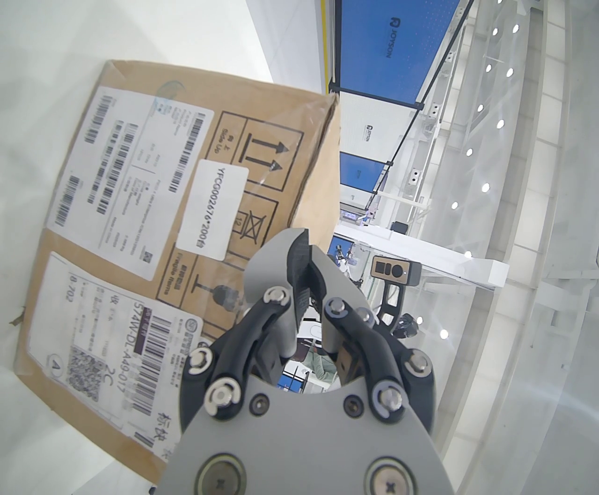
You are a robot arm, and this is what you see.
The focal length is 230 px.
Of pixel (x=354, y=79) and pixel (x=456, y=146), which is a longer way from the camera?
Pixel (x=456, y=146).
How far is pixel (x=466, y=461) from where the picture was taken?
Around 3.25 m.
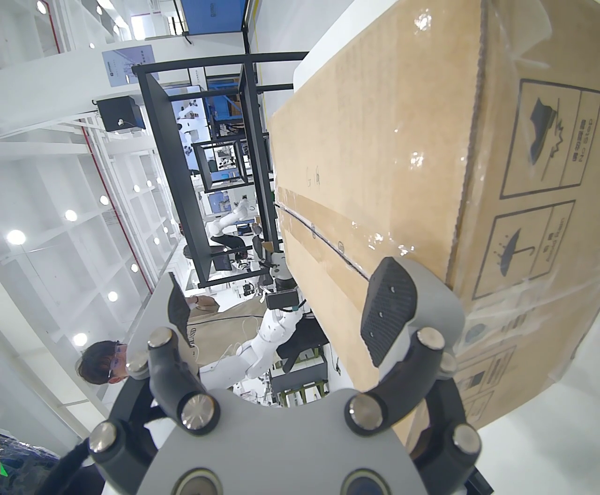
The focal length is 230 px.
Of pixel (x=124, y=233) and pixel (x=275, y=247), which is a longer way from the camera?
Pixel (x=124, y=233).
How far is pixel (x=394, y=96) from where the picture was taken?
Around 0.08 m.
